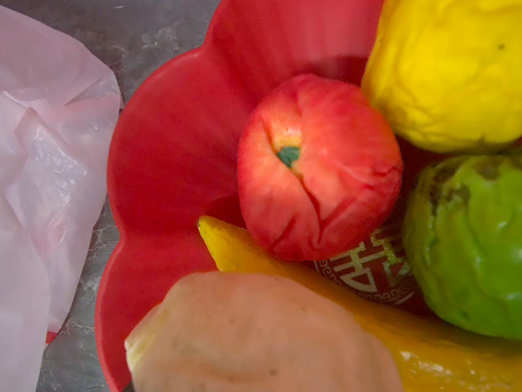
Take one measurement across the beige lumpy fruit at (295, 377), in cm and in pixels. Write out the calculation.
True size ≈ 6.8 cm
Endpoints: (133, 377), (399, 377)
Size in the image = 399 − 133 = 266 px
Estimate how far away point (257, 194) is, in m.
0.105
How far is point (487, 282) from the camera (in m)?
0.090
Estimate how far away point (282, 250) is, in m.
0.109
